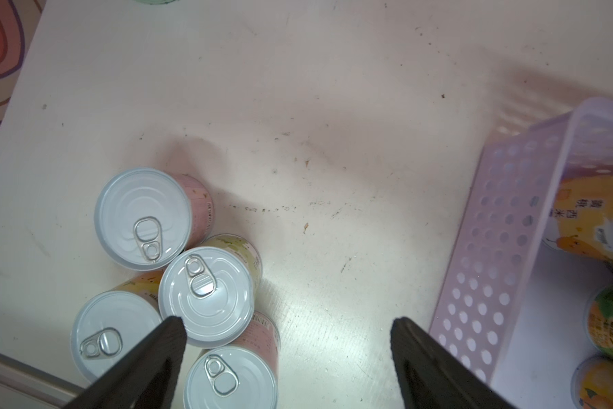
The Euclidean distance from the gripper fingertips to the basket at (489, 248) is 20cm.
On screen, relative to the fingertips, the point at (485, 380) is lower.
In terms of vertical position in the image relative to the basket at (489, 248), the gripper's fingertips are further down.
